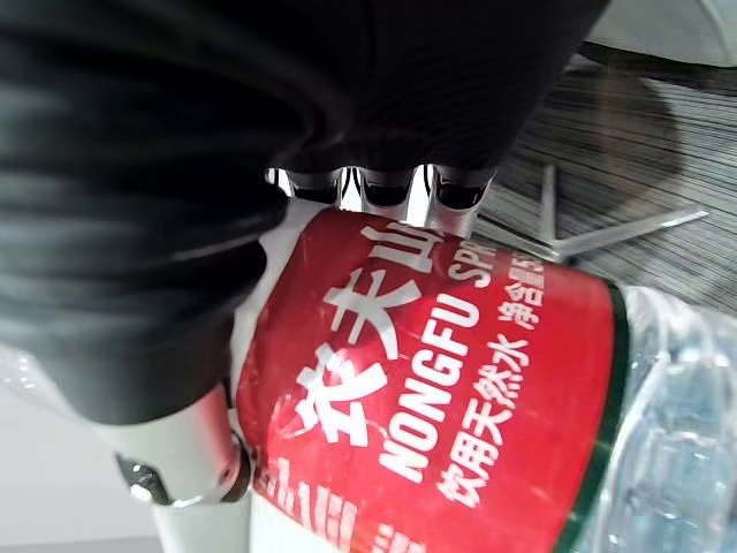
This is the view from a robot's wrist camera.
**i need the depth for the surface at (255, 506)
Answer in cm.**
8.1 cm.

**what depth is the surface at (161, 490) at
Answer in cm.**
6.6 cm.

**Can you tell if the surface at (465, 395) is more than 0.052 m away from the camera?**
Yes.

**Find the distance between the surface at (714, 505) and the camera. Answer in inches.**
2.3 in.

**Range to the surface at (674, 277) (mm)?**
559 mm.

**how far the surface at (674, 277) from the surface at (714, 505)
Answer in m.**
0.674 m.

